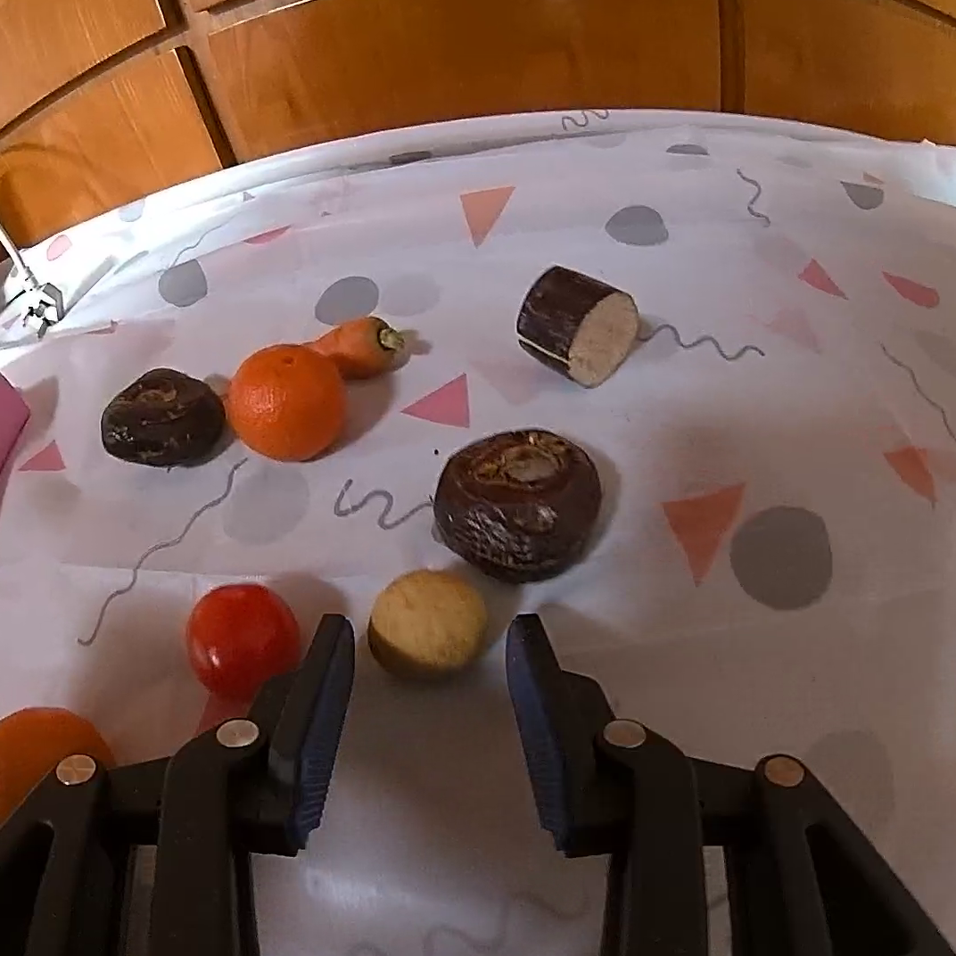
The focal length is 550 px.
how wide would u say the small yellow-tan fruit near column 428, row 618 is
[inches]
approximately 1.0 inches
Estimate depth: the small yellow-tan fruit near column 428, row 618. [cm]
approximately 11.6 centimeters
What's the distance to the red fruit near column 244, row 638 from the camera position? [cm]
approximately 11.8 centimeters
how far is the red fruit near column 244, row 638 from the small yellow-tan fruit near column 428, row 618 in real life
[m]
approximately 0.043 meters
